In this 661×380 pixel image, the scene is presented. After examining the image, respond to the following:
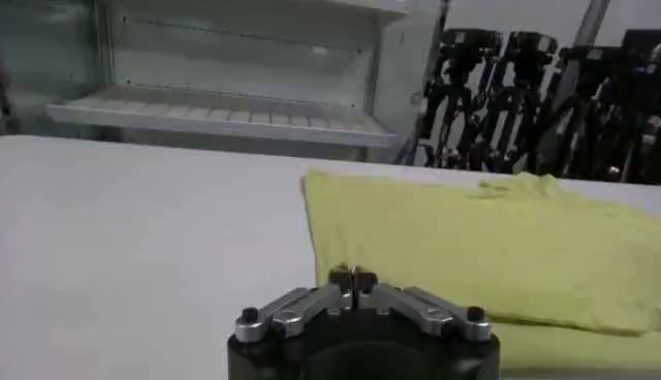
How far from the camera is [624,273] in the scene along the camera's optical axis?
13.24 inches

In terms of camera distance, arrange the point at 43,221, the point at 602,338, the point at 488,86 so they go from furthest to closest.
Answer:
the point at 488,86, the point at 43,221, the point at 602,338

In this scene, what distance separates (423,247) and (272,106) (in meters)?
0.924

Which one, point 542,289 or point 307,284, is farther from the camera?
point 542,289

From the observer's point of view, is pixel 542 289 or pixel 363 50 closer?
pixel 542 289

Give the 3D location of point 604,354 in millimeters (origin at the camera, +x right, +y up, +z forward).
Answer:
(185, -109, 230)

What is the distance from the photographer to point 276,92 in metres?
1.243

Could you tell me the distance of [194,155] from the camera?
48.4cm

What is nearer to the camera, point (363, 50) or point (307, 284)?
point (307, 284)

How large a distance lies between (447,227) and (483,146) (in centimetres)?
94.9

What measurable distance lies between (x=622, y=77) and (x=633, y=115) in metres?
0.149

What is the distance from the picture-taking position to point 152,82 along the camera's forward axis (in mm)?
1164

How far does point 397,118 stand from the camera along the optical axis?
100.5cm

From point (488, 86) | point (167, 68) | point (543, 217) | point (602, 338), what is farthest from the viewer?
point (167, 68)

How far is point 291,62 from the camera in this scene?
121.0cm

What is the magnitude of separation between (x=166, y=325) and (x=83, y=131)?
1082 mm

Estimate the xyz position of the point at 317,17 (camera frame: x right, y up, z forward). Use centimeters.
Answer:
(-4.8, 60.9, 116.8)

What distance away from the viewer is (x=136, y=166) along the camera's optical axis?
1.380 feet

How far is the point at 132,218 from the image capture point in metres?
0.310

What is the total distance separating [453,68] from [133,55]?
3.493 ft

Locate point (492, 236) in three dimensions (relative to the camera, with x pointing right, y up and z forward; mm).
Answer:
(176, -47, 372)

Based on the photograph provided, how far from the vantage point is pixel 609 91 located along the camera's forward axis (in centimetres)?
126.1

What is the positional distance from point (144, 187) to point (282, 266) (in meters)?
0.202
